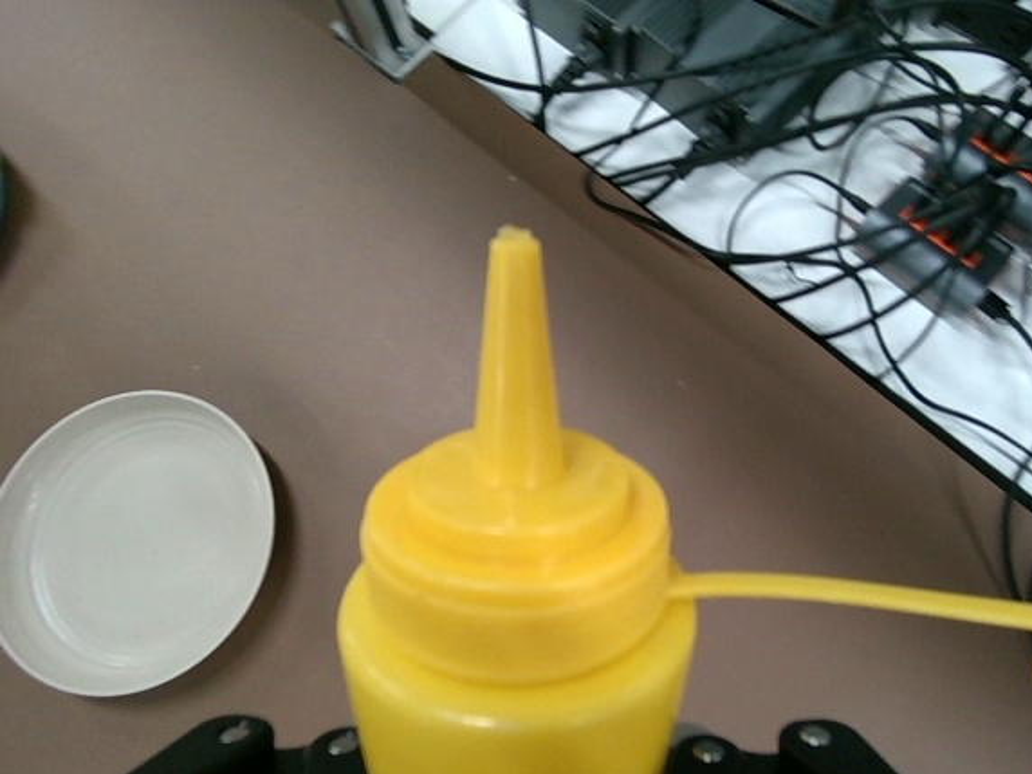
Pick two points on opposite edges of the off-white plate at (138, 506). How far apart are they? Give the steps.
Actual size ≈ 19.6 cm
Opposite edges: (137, 392), (137, 690)
Size in the image = 690 - 392 = 298 px
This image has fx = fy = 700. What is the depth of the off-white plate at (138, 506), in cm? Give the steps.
Depth = focal length × actual size / size in the image = 700 × 19.6 / 298 = 46.0 cm
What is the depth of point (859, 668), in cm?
42.8
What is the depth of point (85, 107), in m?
0.568
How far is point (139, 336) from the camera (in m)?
0.514
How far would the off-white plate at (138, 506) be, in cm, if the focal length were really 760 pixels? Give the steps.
Depth = focal length × actual size / size in the image = 760 × 19.6 / 298 = 50.0 cm
